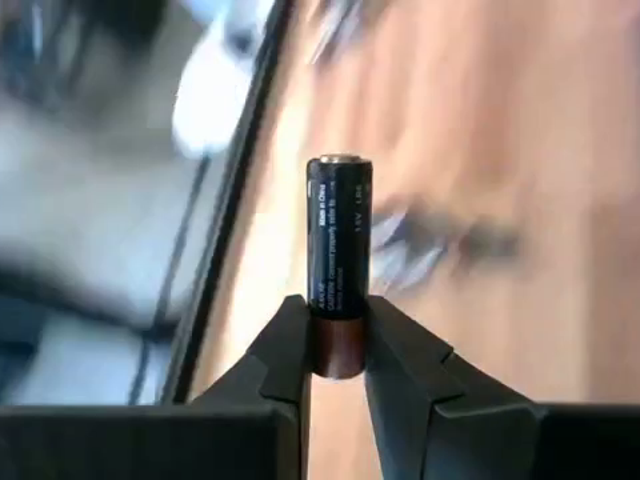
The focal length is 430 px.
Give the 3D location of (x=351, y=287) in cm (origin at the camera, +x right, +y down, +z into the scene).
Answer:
(0.7, 1.0, 9.4)

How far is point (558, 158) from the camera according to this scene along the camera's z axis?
29.6 cm

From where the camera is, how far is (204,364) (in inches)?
15.92

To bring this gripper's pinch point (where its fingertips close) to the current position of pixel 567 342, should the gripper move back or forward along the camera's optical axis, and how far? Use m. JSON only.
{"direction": "forward", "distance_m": 0.142}

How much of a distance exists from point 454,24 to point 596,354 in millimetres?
299

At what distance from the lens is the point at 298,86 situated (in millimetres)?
487

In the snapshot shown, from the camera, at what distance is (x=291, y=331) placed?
0.08m

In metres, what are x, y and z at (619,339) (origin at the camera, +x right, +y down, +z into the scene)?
(0.162, 0.054, 0.239)

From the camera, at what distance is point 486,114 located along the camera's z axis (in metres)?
0.34

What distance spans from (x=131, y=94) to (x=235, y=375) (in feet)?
10.41

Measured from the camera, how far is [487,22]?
1.221 ft

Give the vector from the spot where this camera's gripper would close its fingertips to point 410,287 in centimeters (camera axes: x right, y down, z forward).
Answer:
(6.0, 1.5, 20.9)

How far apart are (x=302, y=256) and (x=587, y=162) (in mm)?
225

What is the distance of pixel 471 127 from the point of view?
1.122ft

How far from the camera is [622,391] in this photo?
0.755ft

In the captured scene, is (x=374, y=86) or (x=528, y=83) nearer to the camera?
(x=528, y=83)

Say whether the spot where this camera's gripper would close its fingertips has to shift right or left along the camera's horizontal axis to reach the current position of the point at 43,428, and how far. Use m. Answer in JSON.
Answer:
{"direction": "left", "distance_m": 0.028}

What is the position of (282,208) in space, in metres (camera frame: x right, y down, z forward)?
(-0.038, -0.031, 0.427)

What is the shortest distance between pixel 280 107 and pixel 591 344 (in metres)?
0.38

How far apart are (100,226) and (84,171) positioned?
37.2cm

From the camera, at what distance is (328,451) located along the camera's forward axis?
0.31m

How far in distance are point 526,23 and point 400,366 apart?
37.0 centimetres

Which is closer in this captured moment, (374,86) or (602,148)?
(602,148)

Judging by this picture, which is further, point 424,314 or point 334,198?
point 424,314

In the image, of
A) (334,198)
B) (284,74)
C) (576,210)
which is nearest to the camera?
(334,198)

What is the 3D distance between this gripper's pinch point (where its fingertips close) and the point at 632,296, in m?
0.21

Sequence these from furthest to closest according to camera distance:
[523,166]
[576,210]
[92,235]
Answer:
[92,235] → [523,166] → [576,210]
